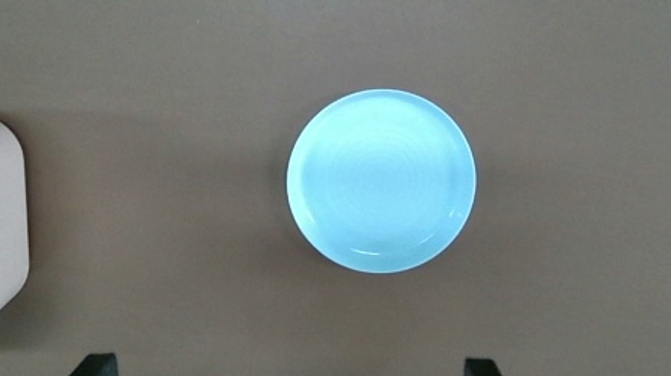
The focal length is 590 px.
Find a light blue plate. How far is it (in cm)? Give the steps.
Location: (380, 170)
Edge pixels: (315, 247), (447, 115)
Apparent size = √((447 - 315)² + (247 - 115)²) = 187 px
Actual size ≈ 18.4 cm
Depth = focal length · actual size / apparent size = 590 · 18.4 / 187 = 58.1 cm
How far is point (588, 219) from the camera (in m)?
0.598
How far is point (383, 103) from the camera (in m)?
0.571
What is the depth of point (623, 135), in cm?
58.3
